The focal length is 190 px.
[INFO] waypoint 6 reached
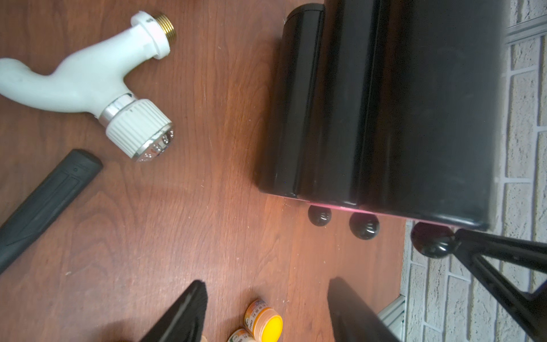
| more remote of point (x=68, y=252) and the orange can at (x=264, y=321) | the orange can at (x=264, y=321) |
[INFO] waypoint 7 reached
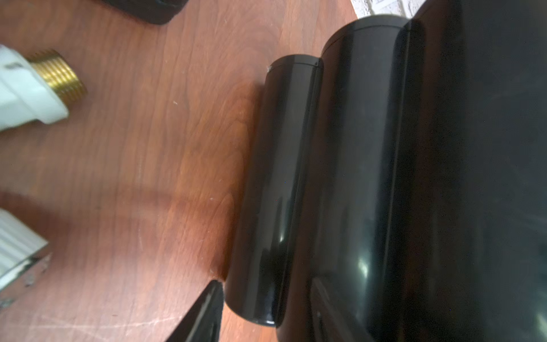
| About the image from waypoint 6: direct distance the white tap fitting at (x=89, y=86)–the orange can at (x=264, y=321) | 244 millimeters |
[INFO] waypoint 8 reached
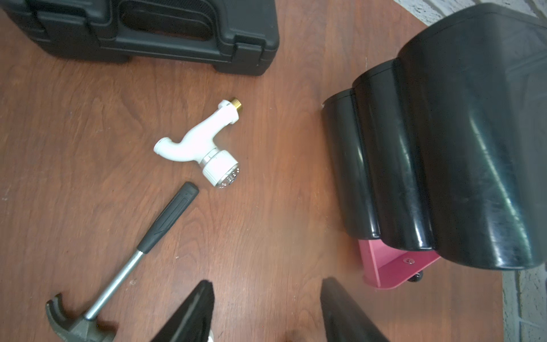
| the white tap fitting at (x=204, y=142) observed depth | 213 millimeters |
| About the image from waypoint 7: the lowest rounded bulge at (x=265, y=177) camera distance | 134 millimeters |
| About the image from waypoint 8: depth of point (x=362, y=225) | 254 millimeters |
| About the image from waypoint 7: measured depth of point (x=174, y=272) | 140 millimeters |
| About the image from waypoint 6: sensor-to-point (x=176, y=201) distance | 173 millimeters |
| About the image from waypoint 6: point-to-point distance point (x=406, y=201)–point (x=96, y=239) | 207 millimeters |
